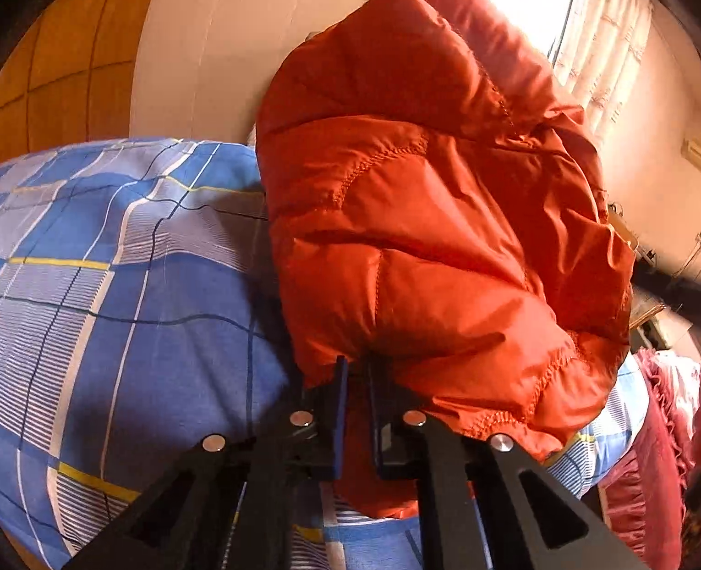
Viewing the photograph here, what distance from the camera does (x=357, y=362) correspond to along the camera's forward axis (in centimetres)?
11.9

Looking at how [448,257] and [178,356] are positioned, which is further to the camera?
[178,356]

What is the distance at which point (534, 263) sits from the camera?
0.119 m

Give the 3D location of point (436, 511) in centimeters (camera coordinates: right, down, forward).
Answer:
(1.8, 4.8, 4.3)

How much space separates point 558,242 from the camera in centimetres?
11.2

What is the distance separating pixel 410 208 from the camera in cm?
11.4

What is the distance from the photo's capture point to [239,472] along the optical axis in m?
0.061

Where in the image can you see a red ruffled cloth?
(653, 447)

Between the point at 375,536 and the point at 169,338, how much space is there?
0.518ft

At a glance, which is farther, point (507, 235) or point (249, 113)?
point (249, 113)

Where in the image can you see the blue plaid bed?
(126,309)

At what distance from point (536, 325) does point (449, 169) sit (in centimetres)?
8.0

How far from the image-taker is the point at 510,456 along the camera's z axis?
55mm

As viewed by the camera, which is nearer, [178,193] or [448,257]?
[448,257]

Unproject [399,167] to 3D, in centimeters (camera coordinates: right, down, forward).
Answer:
(2.2, -5.3, 11.9)

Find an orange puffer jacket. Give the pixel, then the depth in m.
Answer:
(428, 245), 0.113 m

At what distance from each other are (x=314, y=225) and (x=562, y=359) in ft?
0.438

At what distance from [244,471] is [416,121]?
0.522ft

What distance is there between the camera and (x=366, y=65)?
114 millimetres

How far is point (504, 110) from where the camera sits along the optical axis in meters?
0.107
